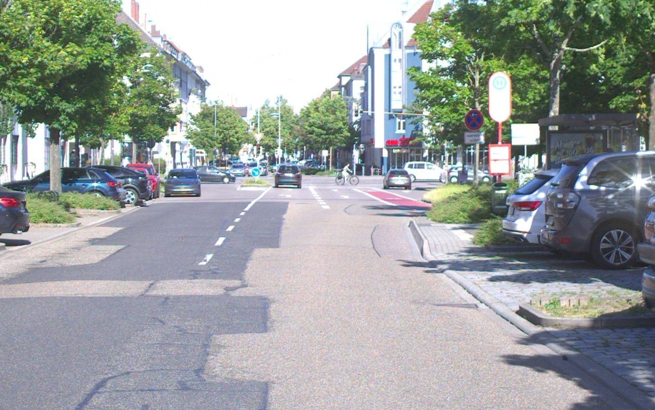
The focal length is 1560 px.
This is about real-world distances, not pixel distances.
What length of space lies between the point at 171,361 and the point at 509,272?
1030cm

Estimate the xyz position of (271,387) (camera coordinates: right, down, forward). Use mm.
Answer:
(-375, 1225, 10489)

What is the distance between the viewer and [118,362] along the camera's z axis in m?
11.5

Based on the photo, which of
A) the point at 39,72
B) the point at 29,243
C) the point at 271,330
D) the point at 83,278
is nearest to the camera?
the point at 271,330

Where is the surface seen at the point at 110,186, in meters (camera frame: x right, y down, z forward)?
(-7.33, -0.64, 52.49)

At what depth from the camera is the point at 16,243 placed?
2758 cm

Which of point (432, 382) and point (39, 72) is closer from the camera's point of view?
point (432, 382)

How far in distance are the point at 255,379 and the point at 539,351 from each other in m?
2.99

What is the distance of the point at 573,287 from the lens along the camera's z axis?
1854cm

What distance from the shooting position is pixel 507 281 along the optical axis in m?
19.6

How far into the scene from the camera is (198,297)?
673 inches

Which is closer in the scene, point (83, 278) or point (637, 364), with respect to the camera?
point (637, 364)

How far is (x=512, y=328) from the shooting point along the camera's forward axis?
584 inches

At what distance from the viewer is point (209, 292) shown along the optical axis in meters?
17.8

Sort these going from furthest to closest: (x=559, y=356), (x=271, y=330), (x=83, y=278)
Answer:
(x=83, y=278), (x=271, y=330), (x=559, y=356)

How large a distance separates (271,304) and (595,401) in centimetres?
660

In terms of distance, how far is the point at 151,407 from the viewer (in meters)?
9.63

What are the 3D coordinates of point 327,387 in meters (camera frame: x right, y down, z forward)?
(0.00, 1.22, 10.44)

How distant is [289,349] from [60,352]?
183cm

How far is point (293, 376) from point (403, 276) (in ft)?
32.0

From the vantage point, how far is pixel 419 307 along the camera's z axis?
16474 millimetres

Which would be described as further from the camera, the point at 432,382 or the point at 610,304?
the point at 610,304

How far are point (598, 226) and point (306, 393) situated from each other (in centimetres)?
1193
